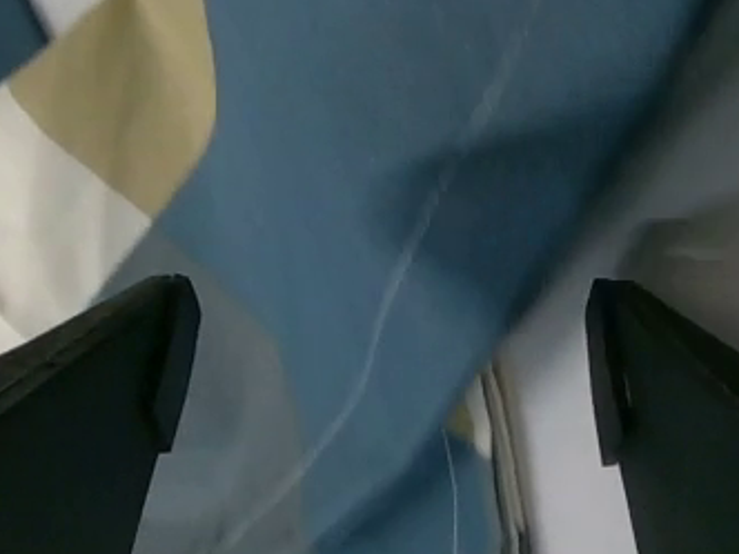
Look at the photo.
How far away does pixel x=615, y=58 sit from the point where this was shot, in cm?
11.6

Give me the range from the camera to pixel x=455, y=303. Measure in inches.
6.3

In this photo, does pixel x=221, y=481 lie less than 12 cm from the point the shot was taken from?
no

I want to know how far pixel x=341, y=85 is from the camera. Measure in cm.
15.7

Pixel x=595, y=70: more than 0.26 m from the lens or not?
no

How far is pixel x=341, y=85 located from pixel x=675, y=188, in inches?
2.5

